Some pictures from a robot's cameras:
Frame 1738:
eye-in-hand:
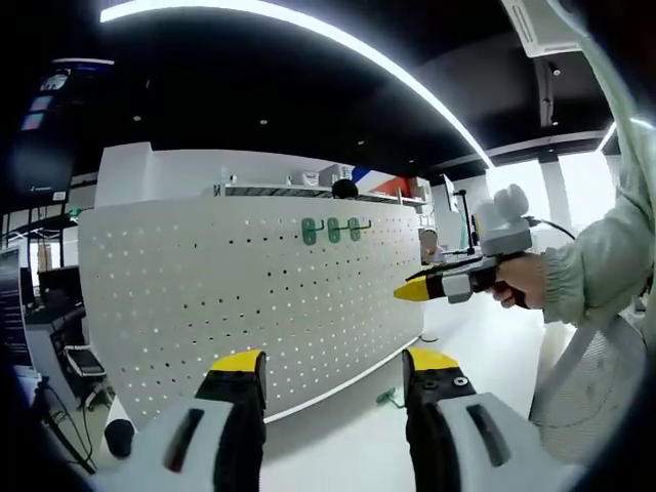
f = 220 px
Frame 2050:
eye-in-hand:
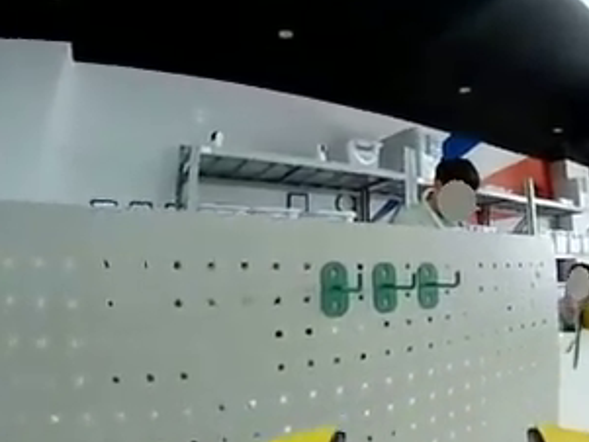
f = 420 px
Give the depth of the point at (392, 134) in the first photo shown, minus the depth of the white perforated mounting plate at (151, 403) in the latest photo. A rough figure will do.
2829 mm

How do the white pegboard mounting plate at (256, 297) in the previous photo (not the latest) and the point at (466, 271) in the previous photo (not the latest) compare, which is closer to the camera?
the point at (466, 271) in the previous photo (not the latest)

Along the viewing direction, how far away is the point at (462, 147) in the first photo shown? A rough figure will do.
3593 mm

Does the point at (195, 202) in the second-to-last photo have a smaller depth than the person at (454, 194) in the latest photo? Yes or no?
yes

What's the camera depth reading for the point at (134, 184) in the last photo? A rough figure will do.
2631 mm

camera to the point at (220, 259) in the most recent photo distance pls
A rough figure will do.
301 mm

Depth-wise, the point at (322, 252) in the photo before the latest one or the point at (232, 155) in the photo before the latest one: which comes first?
the point at (322, 252) in the photo before the latest one

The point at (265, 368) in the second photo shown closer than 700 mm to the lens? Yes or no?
yes

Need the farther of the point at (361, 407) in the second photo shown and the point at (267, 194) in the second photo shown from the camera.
the point at (267, 194) in the second photo shown

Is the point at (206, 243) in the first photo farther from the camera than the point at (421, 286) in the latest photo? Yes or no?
no

